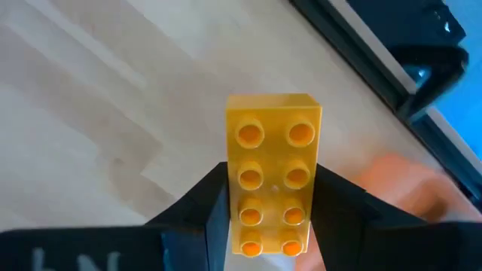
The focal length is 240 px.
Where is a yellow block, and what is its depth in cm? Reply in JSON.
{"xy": [273, 120], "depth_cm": 8.0}
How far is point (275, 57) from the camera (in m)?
0.244
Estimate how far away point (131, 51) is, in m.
0.236
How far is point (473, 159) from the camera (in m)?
0.284
